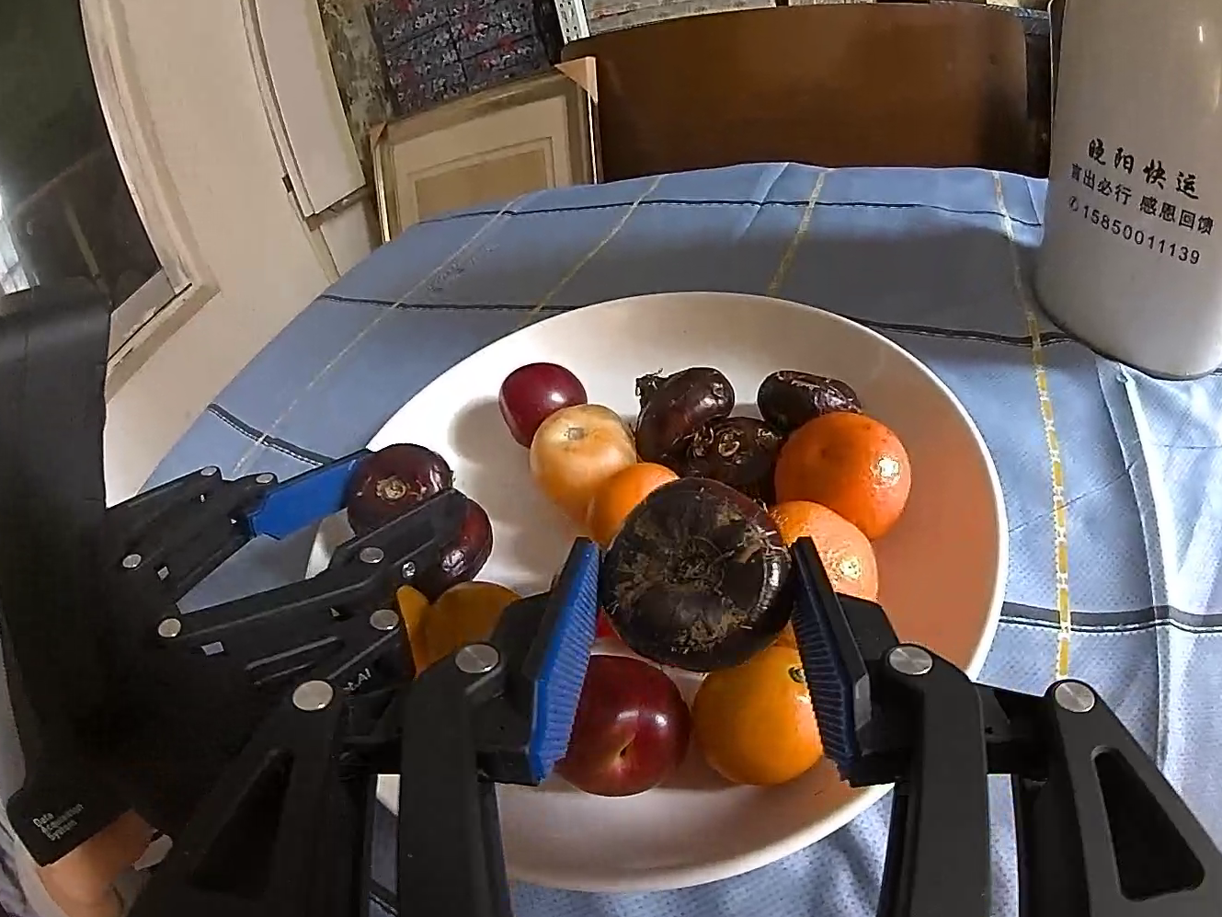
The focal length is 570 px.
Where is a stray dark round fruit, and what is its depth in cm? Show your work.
Location: (694, 573)
Edges: (619, 533), (783, 626)
Size in pixels = √((783 − 619)² + (626 − 533)²) = 189 px
Physical size ≈ 3.9 cm
Distance = focal length × physical size ÷ size in pixels = 570 × 3.9 ÷ 189 = 11.8 cm
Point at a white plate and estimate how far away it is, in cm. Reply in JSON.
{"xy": [690, 831], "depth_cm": 11.7}
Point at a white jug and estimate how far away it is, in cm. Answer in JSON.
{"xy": [1124, 158], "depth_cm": 18.9}
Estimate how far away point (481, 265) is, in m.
0.453
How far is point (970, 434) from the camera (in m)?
0.183
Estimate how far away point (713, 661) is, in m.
0.105
